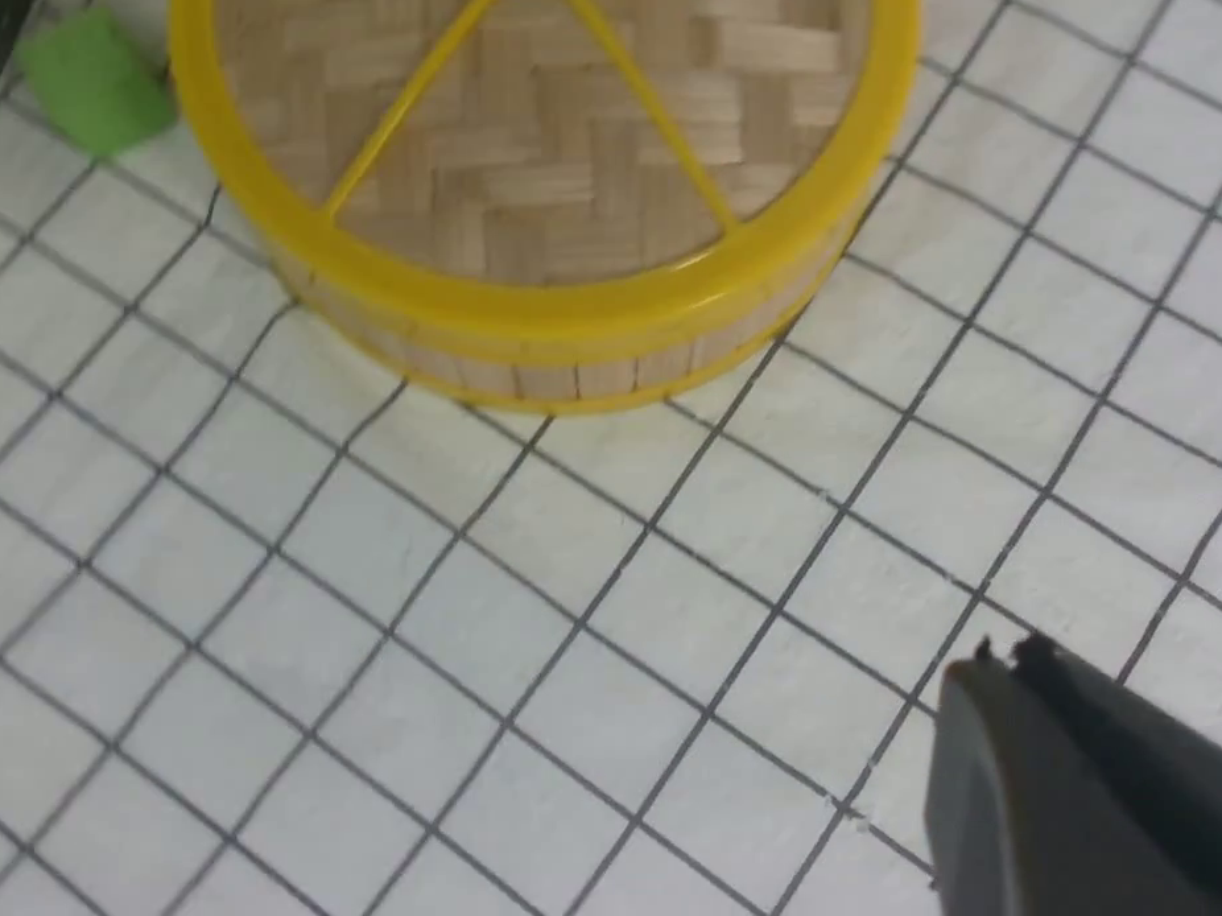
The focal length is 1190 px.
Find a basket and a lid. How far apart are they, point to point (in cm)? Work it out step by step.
Basket: at (532, 367), depth ≈ 35.7 cm
Lid: at (545, 112), depth ≈ 33.5 cm
Offset in the image plane ≈ 6.9 cm
Depth offset = 35.7 - 33.5 = 2.2 cm
Distance = sqrt(offset in the image plane^2 + depth offset^2) = sqrt(6.9^2 + 2.2^2) = 7.2 cm
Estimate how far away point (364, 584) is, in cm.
38.8
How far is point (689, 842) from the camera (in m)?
0.363
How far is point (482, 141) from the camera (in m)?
0.335
